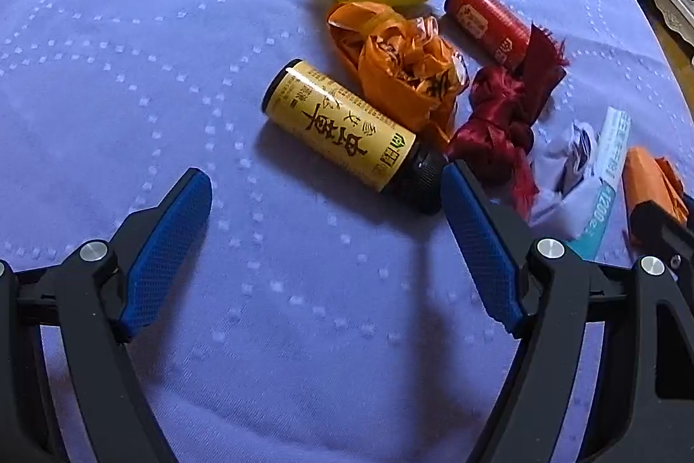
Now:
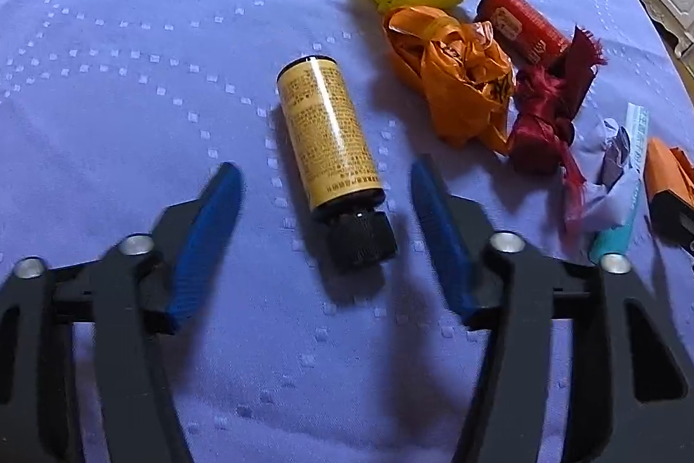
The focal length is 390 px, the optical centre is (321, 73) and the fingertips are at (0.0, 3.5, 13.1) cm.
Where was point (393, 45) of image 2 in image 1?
[336, 41]
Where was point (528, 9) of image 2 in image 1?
[496, 6]
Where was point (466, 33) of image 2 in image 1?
[408, 29]
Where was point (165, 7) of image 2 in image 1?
[136, 3]
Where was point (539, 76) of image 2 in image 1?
[497, 77]
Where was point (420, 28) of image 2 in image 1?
[360, 23]
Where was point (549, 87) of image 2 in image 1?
[507, 90]
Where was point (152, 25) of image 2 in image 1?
[122, 18]
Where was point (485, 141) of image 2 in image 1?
[429, 141]
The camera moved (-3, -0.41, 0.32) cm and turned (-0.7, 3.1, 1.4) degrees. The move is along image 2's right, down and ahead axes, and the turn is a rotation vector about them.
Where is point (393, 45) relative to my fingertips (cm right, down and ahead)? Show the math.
Match in image 1: (336, 41)
Lens distortion: small
Without the rotation = (336, 41) rotated by (0.7, -3.1, -1.4) degrees = (314, 36)
Disparity in x = 314 - 393 = -79 px
Pixels from centre = 314 - 321 = -7 px
Depth = (focal length × move right - pixels from centre × move ahead) / disparity = (390 × (-3) - (-7) × 0.32) / (-79) = (-1170 - (-2.24)) / (-79) = -1167.76 / (-79) = 14.8 cm
Right of the camera = (x - centre x) × depth / focal length = (393 - 321) × 14.8 / 390 = 2.7 cm
Down from the camera = (y - centre y) × depth / focal length = (45 - 73) × 14.8 / 390 = -1.1 cm
Offset = (right, down, depth) - fingertips = (2.7, -1.1, 14.8) - (0.0, 3.5, 13.1) = (2.7, -4.6, 1.7) cm
Would closing now pinch that exact spot? no
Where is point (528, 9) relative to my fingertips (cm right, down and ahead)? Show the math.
Match in image 1: (496, 6)
Lens distortion: too large to triangulate
Depth by eye ≈ 17.7 cm
Right of the camera ≈ 10.5 cm
Down from the camera ≈ -3.3 cm
Offset = (right, down, depth) - fingertips = (10.5, -3.3, 17.7) - (0.0, 3.5, 13.1) = (10.5, -6.8, 4.6) cm
Would closing now pinch that exact spot? no
